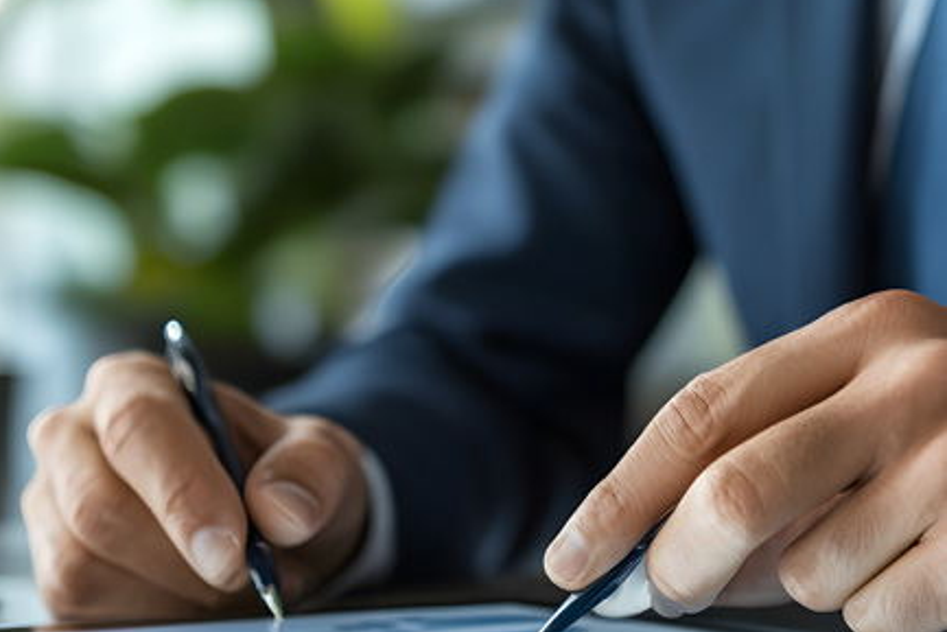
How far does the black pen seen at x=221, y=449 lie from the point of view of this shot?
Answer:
Approx. 78.7 cm.
